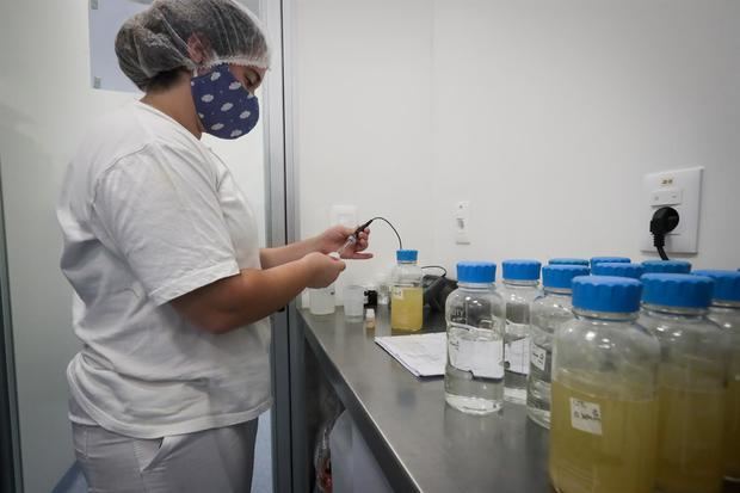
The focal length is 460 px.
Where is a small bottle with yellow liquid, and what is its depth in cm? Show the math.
Position in the image: (406, 293)
Edge pixels: (406, 330), (407, 250)
Apparent size = √((407 - 406)² + (330 - 250)²) = 80 px
Real size ≈ 18.7 cm
Distance from the camera = focal length × real size / apparent size = 460 × 18.7 / 80 = 107.5 cm
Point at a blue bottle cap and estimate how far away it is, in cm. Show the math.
Position in the image: (677, 290)
Edge pixels: (645, 288), (713, 291)
Apparent size = √((713 - 645)² + (291 - 288)²) = 68 px
Real size ≈ 6.2 cm
Distance from the camera = focal length × real size / apparent size = 460 × 6.2 / 68 = 41.9 cm
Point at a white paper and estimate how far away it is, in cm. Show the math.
Position in the image: (418, 351)
Edge pixels: (375, 341), (445, 358)
Apparent size = √((445 - 375)² + (358 - 341)²) = 72 px
Real size ≈ 13.6 cm
Distance from the camera = focal length × real size / apparent size = 460 × 13.6 / 72 = 86.9 cm
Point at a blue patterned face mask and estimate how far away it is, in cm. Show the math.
Position in the image: (223, 104)
Edge pixels: (203, 74), (245, 133)
Apparent size = √((245 - 203)² + (133 - 74)²) = 72 px
Real size ≈ 12.6 cm
Distance from the camera = focal length × real size / apparent size = 460 × 12.6 / 72 = 80.5 cm
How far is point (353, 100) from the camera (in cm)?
135.1
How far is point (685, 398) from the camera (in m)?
0.430
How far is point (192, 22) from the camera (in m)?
0.764
